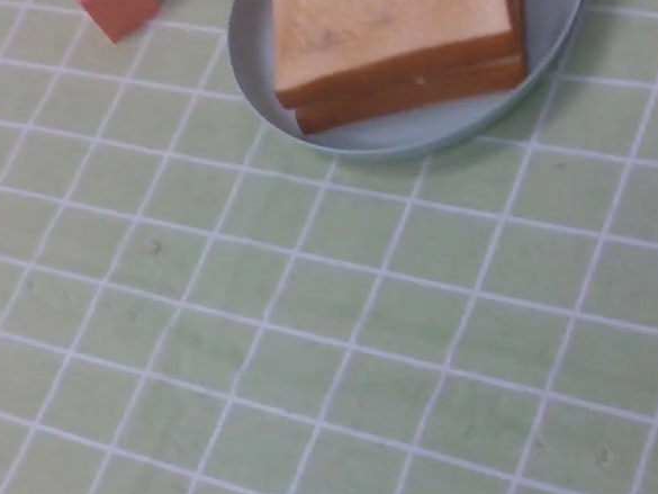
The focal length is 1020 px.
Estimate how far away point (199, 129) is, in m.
0.540
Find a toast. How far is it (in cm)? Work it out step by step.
Position in the image: (372, 29)
Edges: (274, 41), (520, 33)
Size in the image = sqrt((520 - 274)**2 + (41 - 33)**2) = 246 px
Physical size ~ 12.0 cm
Depth = focal length * physical size / size in the image = 1020 * 12.0 / 246 = 49.8 cm
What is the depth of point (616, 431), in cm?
42.0
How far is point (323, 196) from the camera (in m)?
0.503
